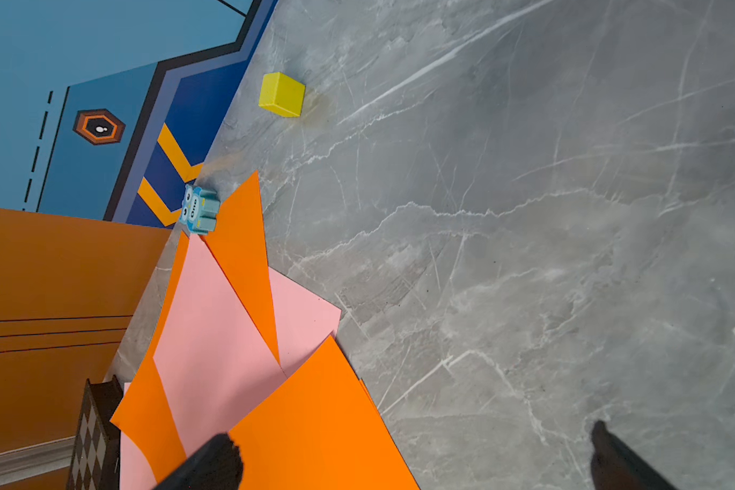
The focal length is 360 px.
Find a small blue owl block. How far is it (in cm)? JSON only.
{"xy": [200, 206], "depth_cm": 44.9}
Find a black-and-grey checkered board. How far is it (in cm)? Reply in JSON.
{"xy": [93, 481], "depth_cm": 55.4}
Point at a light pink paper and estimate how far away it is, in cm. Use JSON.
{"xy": [218, 367], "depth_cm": 42.0}
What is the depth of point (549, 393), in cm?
19.4
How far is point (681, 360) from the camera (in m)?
0.161
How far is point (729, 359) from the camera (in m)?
0.151
